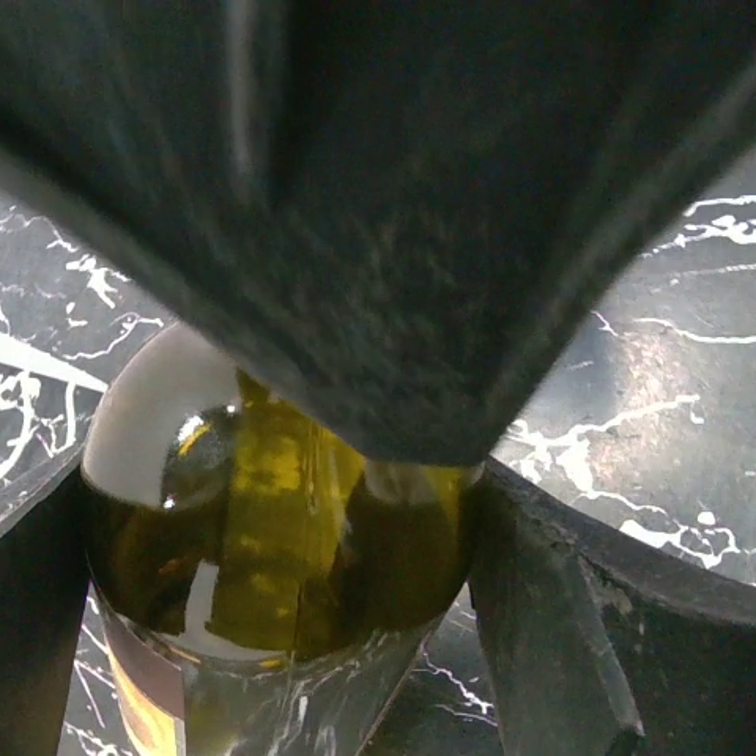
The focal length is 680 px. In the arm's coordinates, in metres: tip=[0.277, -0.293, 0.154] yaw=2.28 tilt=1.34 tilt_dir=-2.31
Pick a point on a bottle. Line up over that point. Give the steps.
Bottle: pixel (277, 547)
Spot straight below the gripper: (280, 465)
Offset right in the picture ≈ 0.019 m
Offset up in the picture ≈ -0.026 m
Picture right, in the arm's axes = (cos(yaw), sin(yaw)) = (cos(2.28), sin(2.28)) = (-0.651, 0.759)
Picture up, in the arm's axes = (-sin(yaw), cos(yaw)) = (-0.759, -0.651)
Move = offset right · picture right + offset up · picture up = 0.019 · (-0.651, 0.759) + (-0.026) · (-0.759, -0.651) = (0.007, 0.031) m
New position = tip + move = (0.277, -0.293) + (0.007, 0.031) = (0.284, -0.262) m
Length of the move = √(0.007² + 0.031²) = 0.032 m
Lined up already (within 0.02 m)? 0.032 ≥ 0.02, so no
